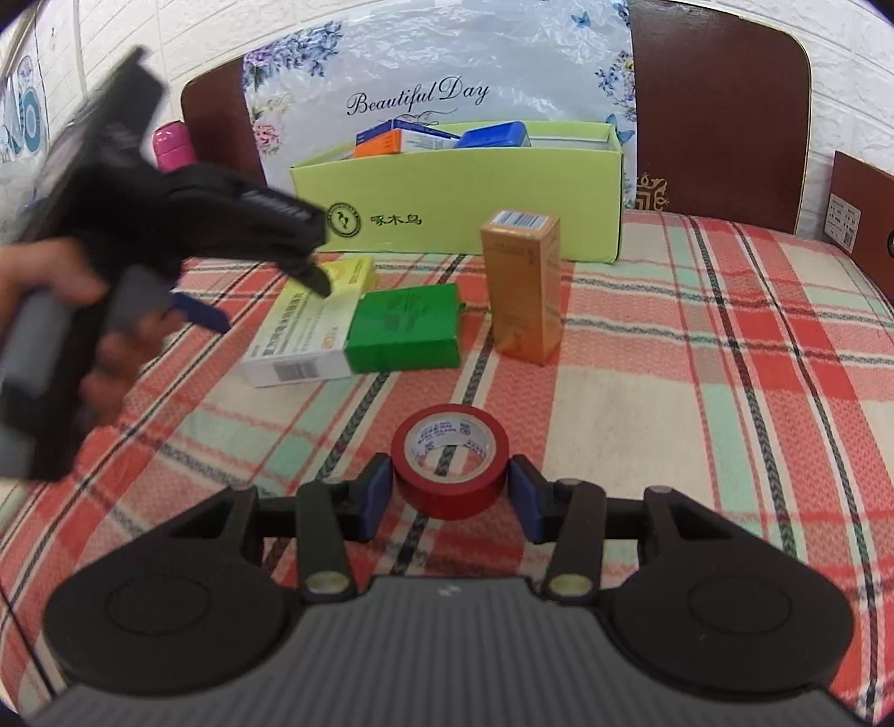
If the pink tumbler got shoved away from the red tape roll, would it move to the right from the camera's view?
No.
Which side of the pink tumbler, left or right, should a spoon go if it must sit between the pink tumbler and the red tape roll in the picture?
Right.
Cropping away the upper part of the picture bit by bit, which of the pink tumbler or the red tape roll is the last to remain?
The red tape roll.
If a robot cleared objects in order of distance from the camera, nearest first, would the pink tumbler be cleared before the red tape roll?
No.
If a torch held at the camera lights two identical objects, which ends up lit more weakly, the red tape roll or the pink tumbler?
The pink tumbler.
